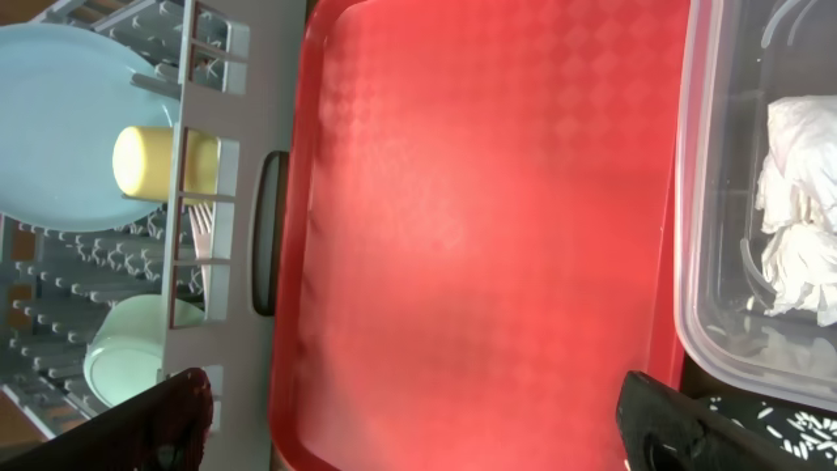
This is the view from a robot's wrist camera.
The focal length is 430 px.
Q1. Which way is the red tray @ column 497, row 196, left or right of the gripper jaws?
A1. Right.

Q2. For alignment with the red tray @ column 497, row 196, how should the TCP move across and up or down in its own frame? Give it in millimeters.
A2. 52 mm to the right, then 20 mm down.

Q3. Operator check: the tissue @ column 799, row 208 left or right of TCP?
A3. Right.

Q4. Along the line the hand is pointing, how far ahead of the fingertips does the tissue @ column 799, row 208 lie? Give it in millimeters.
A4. 85 mm.

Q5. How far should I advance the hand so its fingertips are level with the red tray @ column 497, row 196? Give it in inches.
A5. 7.3 in.

